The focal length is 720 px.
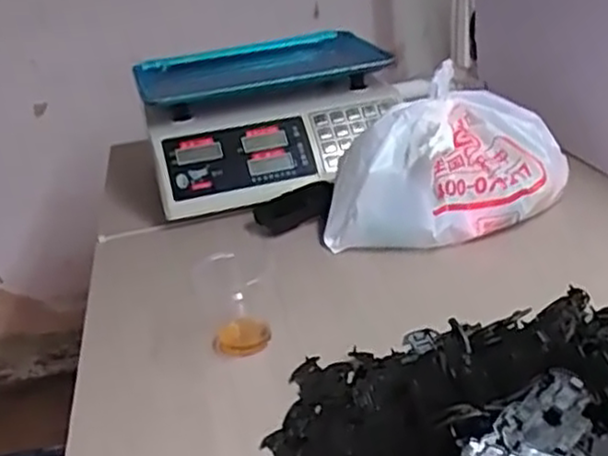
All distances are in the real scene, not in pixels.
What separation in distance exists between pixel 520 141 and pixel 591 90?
581 millimetres

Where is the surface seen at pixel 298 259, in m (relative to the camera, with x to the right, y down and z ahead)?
(-0.007, 0.034, 0.792)

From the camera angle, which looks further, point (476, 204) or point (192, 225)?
point (192, 225)

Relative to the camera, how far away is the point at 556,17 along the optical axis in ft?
3.839

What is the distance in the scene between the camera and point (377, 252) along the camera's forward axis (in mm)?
759

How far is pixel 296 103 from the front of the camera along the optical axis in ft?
3.048

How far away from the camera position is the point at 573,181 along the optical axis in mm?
844

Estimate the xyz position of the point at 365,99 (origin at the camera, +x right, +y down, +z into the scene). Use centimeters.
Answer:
(7.9, -16.6, 92.3)

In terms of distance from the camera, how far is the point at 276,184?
0.879 meters

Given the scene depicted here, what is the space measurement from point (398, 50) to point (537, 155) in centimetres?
92.9

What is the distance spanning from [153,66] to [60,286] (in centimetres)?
87.1

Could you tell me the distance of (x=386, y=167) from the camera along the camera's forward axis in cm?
73.7

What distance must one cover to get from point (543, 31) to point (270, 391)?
782 millimetres

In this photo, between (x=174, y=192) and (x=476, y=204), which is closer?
(x=476, y=204)

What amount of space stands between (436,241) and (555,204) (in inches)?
6.93

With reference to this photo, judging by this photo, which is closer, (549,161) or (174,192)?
(549,161)

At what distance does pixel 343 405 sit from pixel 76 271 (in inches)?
55.78

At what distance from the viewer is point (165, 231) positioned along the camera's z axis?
0.870m

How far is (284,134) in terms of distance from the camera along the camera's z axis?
0.891 meters

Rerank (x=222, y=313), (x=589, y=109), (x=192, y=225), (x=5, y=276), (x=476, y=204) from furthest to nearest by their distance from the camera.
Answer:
(x=5, y=276), (x=589, y=109), (x=192, y=225), (x=476, y=204), (x=222, y=313)

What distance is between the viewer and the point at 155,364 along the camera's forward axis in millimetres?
656

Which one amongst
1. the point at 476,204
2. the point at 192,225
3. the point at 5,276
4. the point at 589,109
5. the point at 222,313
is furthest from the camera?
the point at 5,276

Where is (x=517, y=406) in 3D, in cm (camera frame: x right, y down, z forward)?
(10.8, 9.0, 36.5)
